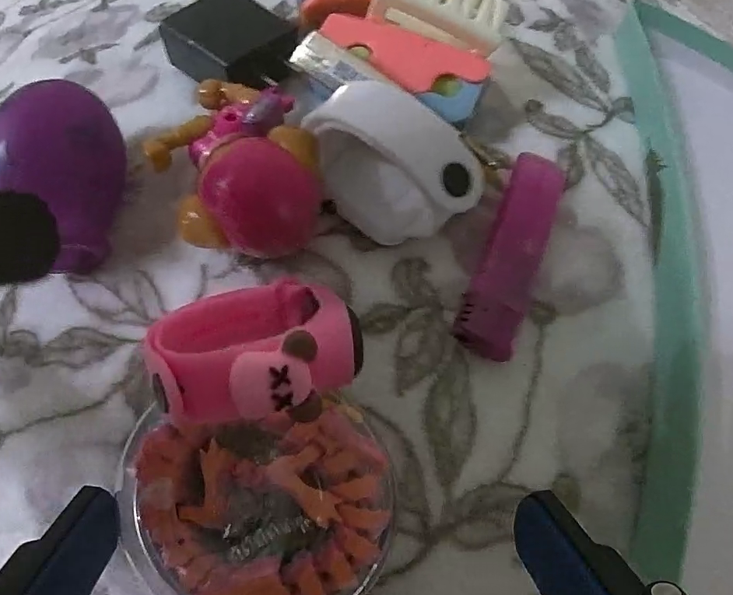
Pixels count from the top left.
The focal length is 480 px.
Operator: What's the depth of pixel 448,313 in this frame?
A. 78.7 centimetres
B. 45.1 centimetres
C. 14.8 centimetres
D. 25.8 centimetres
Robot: C
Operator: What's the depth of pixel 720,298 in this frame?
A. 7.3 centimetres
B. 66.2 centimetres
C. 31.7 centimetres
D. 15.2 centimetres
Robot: D
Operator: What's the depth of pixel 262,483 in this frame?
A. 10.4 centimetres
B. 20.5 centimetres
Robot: A
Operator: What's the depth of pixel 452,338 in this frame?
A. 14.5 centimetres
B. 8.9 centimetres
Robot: A
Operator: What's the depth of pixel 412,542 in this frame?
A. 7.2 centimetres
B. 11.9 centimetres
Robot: B
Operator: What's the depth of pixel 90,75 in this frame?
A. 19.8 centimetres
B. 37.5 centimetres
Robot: A
